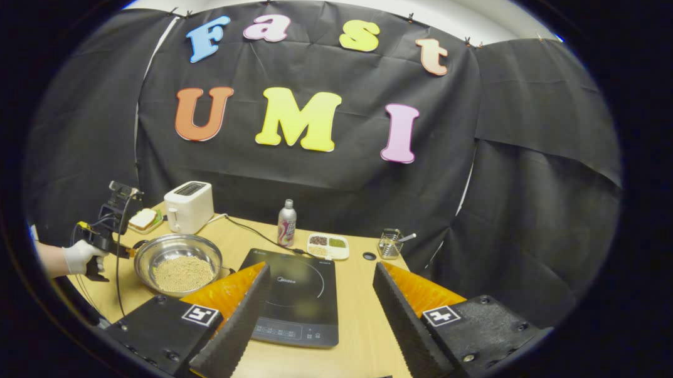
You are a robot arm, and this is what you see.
the cooktop near 295,298 z distance from camera: 40.8 cm
pixel 460,78 z distance from camera: 77.5 cm
pixel 352,109 z distance from camera: 82.0 cm
pixel 429,269 z distance from camera: 98.8 cm
pixel 433,78 z distance from camera: 78.6 cm
pixel 401,117 z distance from camera: 83.1 cm
straight-line distance the cooktop near 295,298 to pixel 365,295: 20.5 cm
